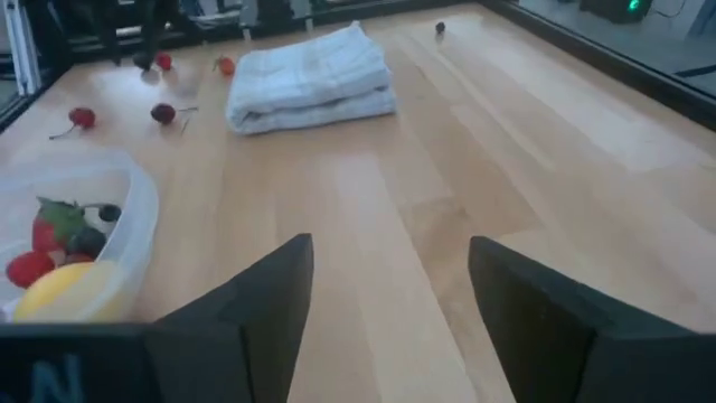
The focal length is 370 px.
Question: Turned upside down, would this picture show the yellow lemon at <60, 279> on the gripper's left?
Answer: no

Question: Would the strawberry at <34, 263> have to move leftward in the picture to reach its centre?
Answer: no

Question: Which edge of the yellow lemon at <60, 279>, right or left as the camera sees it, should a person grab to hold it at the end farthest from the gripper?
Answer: left

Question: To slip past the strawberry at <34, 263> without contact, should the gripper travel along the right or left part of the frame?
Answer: right

